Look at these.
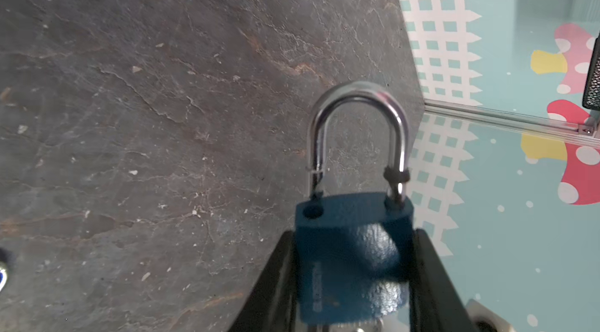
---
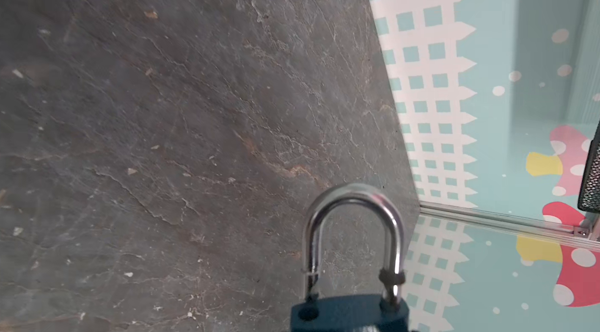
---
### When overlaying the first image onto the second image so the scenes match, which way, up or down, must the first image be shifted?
down

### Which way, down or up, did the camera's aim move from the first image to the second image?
up

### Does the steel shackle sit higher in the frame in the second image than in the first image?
no

